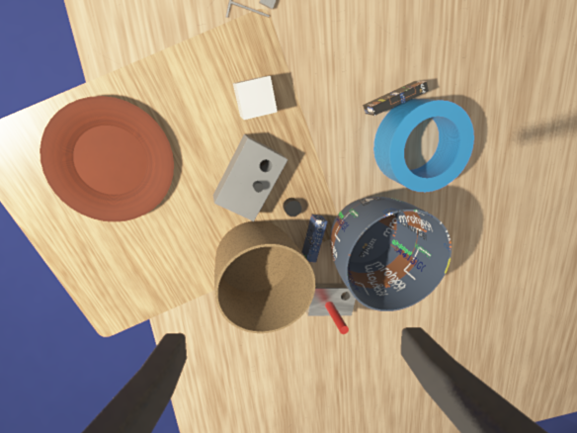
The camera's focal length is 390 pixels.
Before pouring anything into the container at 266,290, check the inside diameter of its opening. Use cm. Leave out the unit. 12
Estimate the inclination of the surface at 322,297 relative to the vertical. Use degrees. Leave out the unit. 89
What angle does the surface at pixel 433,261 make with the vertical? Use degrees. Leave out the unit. 3
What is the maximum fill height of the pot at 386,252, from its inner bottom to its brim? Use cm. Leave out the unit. 10
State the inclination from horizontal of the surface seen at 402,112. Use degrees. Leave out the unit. 89
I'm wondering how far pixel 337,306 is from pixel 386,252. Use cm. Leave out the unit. 11
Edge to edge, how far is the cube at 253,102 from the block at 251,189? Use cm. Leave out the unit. 2
